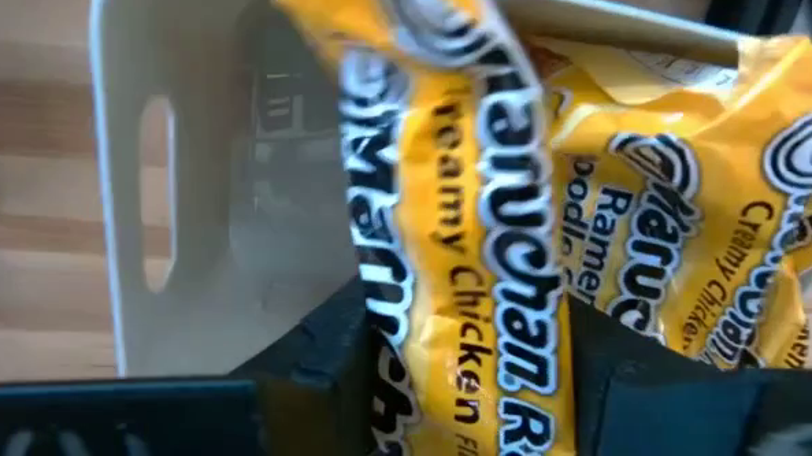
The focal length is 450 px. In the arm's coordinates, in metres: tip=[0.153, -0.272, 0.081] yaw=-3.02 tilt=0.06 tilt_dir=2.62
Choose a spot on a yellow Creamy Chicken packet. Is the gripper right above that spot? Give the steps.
Yellow Creamy Chicken packet: pixel (440, 237)
Going straight down, the gripper lands at: (449, 287)
Gap right in the image ≈ -0.006 m
Gap up in the image ≈ 0.028 m
Image right, in the arm's axes = (cos(yaw), sin(yaw)) = (cos(-3.02), sin(-3.02)) = (-0.993, -0.121)
Image up, in the arm's axes = (-sin(yaw), cos(yaw)) = (0.121, -0.993)
Move = gap right * image right + gap up * image up = -0.006 * (-0.993, -0.121) + 0.028 * (0.121, -0.993) = (0.009, -0.027) m
New position = tip + move = (0.153, -0.272) + (0.009, -0.027) = (0.162, -0.299) m
Length of the move = sqrt(0.009^2 + (-0.027)^2) = 0.028 m
Lined up (within 0.02 m)? 0.028 >= 0.02, so no
